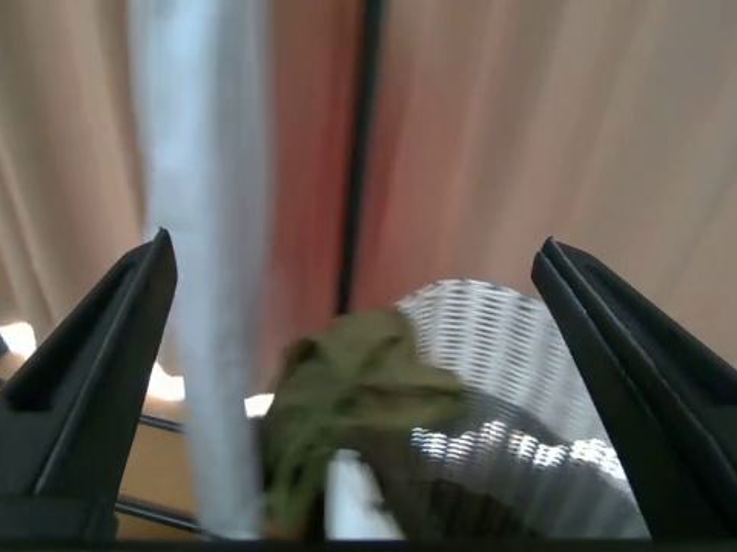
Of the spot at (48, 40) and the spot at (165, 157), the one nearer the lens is the spot at (165, 157).
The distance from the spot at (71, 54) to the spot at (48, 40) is 3 centimeters.
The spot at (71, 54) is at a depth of 62 centimeters.
